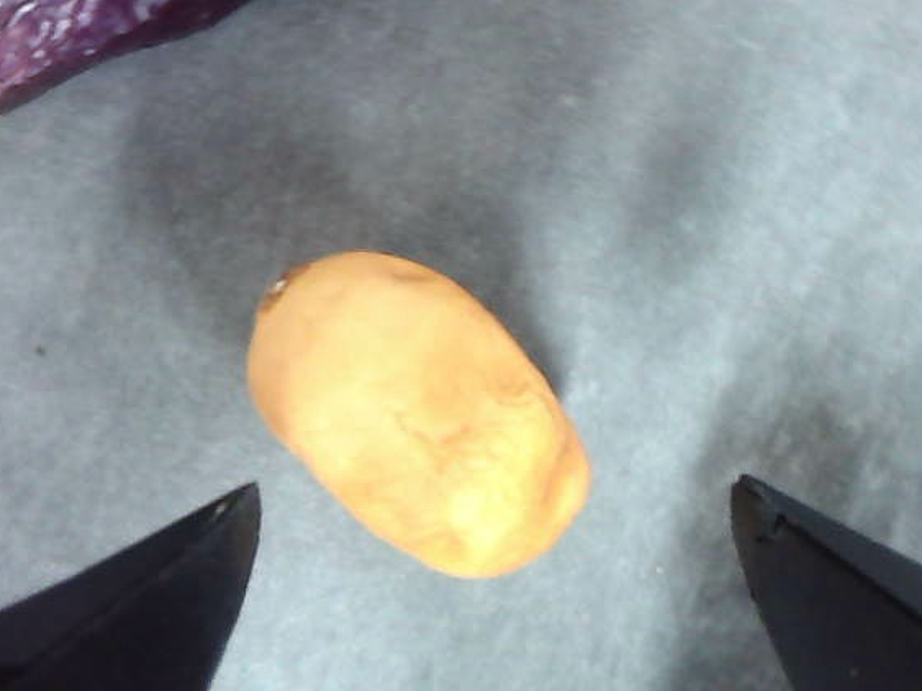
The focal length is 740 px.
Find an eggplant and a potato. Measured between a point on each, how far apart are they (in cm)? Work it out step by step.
Eggplant: pixel (92, 17), depth ~ 15.2 cm
Potato: pixel (415, 413), depth ~ 15.8 cm
Gap in the image plane ~ 10.4 cm
Depth gap = 15.8 - 15.2 = 0.6 cm
Distance = sqrt(gap in the image plane**2 + depth gap**2) = sqrt(10.4**2 + 0.6**2) = 10.4 cm
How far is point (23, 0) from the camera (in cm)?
14.8
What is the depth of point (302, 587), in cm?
21.2
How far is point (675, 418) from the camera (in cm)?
25.3
